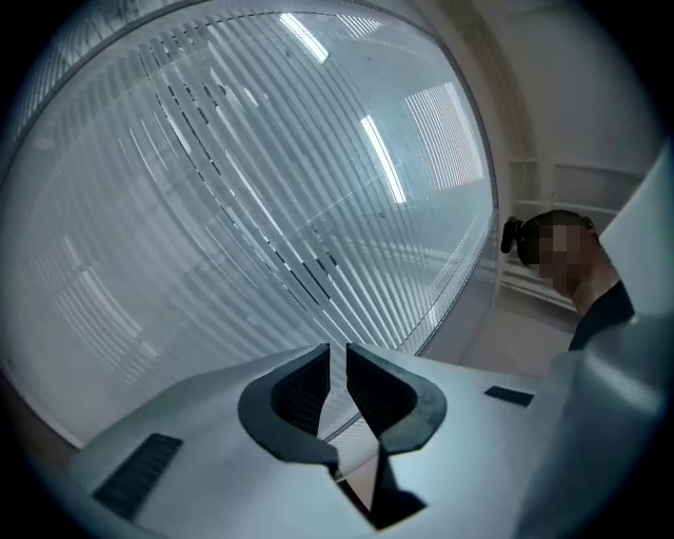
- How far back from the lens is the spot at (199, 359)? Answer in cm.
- The spot at (199, 359) is at a depth of 19.3 cm.
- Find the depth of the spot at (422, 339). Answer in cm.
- The estimated depth of the spot at (422, 339) from the camera is 52.6 cm.
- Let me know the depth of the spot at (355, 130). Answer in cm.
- The spot at (355, 130) sits 23.6 cm from the camera.
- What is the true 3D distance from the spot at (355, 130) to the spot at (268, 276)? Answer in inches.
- The straight-line distance between the spot at (355, 130) and the spot at (268, 276) is 11.8 in.
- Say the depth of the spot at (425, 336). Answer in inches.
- Seen from the camera, the spot at (425, 336) lies at a depth of 21.0 in.
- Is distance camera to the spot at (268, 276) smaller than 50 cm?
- Yes.
